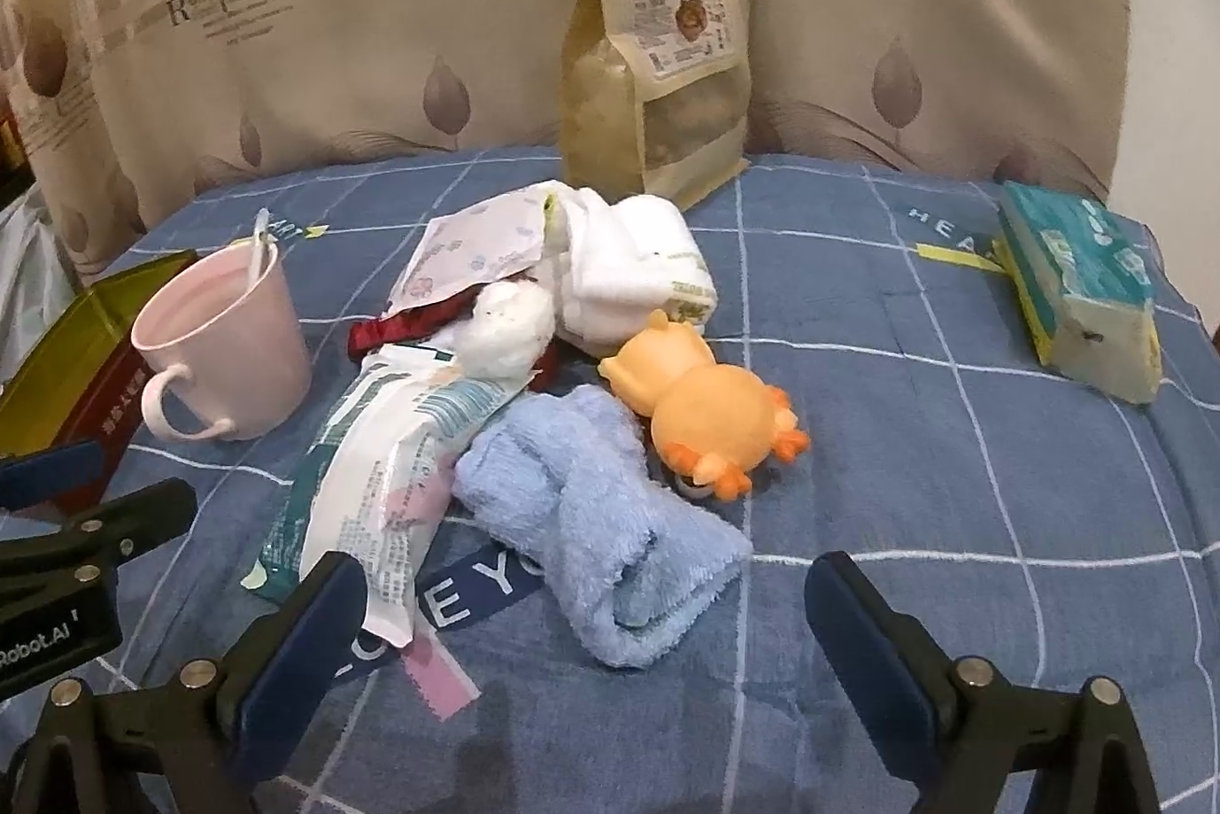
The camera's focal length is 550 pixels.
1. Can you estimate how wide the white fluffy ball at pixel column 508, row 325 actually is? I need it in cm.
Roughly 4.1 centimeters
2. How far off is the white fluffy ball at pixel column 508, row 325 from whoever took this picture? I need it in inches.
Roughly 8.6 inches
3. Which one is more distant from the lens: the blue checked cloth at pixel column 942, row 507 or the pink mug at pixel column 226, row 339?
The pink mug
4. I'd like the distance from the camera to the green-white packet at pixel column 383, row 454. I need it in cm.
Roughly 19.4 centimeters
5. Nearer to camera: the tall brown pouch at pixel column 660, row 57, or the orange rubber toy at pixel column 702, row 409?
The orange rubber toy
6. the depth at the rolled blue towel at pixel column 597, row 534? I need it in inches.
Roughly 6.6 inches
